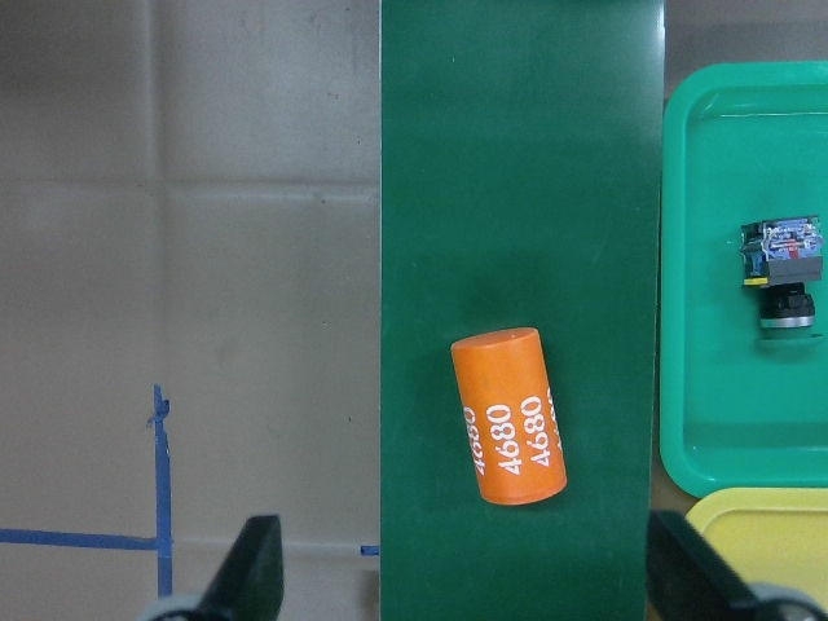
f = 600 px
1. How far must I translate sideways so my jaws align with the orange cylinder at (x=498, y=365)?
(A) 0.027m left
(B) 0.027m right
B
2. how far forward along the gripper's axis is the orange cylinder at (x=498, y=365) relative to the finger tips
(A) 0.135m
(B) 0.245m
A
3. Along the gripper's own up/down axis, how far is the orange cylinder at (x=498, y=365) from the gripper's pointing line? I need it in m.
0.019m up
